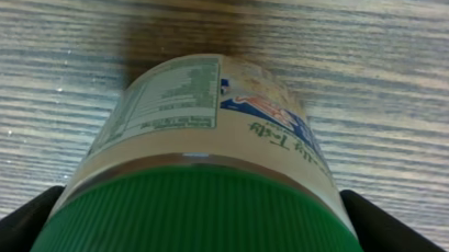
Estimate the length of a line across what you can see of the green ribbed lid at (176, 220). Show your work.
Actual size ≈ 5.1 cm
Edge pixels: (49, 220), (338, 220)
Apparent size = 338 − 49 = 289 px
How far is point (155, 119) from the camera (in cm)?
7.4
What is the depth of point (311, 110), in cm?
12.2
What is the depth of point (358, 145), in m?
0.13
